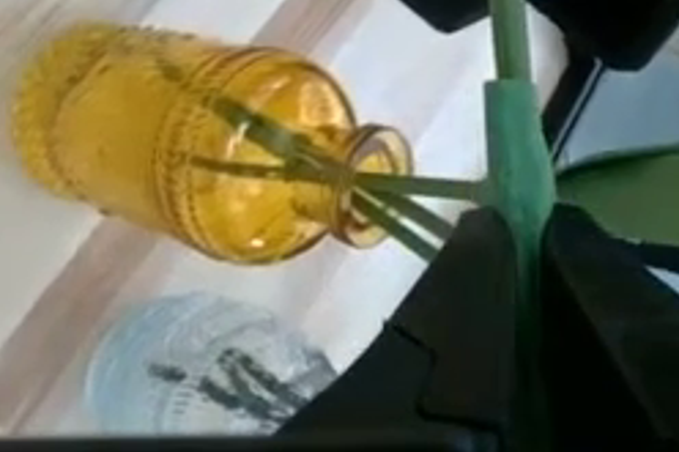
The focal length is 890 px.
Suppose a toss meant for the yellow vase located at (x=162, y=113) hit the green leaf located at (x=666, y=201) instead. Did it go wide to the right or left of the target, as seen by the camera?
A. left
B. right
B
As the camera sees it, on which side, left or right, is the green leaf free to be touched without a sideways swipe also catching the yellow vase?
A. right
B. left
A
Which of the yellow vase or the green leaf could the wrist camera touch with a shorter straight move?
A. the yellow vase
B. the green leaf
B
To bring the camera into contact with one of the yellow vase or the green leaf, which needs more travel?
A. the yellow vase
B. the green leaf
A
